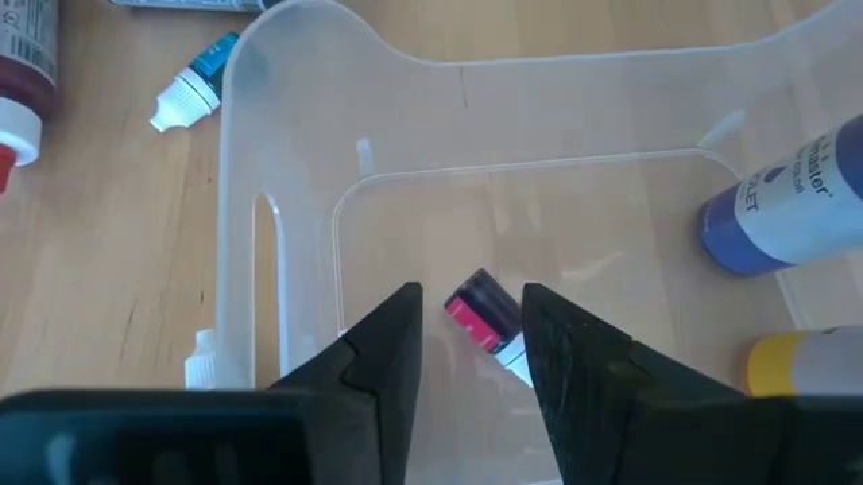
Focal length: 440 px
Question: Which way in the image would the white cap seen at [186, 101] need to slide to cover the purple-labelled bottle seen at [784, 220], right or left?
Answer: Right

Question: Turn this photo 90° to the right: does the purple-labelled bottle seen at [784, 220] end up below or above the white cap seen at [186, 101]?
Answer: Below

